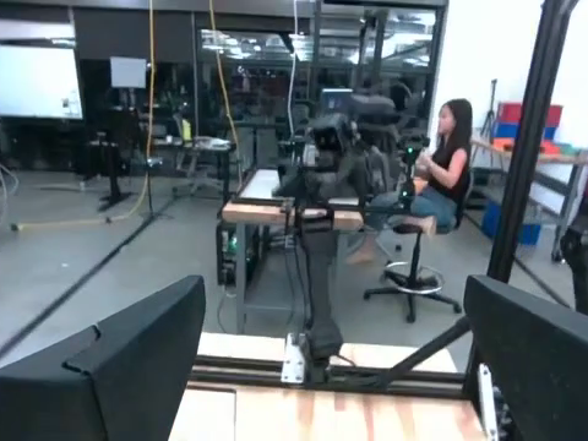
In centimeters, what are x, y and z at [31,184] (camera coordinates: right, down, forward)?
(-301.8, -41.4, 455.5)

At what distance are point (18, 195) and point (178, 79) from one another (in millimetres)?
2110

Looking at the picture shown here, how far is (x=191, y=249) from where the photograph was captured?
133.54 inches

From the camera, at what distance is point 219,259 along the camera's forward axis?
9.380 feet

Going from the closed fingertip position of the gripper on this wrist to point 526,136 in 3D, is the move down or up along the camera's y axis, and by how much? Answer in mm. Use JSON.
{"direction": "up", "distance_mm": 175}

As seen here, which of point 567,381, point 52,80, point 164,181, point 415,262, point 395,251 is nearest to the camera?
point 567,381

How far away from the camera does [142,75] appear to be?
3.909m

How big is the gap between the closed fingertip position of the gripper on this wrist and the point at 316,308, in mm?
765

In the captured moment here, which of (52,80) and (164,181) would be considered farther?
(164,181)

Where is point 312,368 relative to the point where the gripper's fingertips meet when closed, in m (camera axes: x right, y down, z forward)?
(0.033, 0.330, 0.825)

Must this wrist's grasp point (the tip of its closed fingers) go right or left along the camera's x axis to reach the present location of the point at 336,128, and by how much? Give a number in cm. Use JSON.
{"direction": "right", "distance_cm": 5.1}

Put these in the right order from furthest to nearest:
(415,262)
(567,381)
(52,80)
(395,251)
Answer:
(52,80), (395,251), (415,262), (567,381)

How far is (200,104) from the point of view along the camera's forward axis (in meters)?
4.192

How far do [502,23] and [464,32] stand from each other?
35.7 cm

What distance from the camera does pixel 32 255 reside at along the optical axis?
3.111 meters

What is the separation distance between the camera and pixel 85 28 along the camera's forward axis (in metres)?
3.947

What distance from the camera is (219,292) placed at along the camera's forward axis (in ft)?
9.037

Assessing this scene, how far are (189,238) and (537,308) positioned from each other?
3677 mm

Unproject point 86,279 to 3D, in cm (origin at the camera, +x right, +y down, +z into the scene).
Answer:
(-146.3, 41.9, 279.2)

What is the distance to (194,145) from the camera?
3834mm

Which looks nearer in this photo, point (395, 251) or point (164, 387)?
point (164, 387)

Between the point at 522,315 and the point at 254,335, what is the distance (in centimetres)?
233.7

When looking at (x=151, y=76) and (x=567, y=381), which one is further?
(x=151, y=76)

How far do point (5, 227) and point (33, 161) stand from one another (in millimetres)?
936

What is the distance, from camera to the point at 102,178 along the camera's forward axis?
179.34 inches

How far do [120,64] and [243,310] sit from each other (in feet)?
9.534

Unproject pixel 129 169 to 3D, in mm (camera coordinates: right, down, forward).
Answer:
(-1746, -537, 4215)
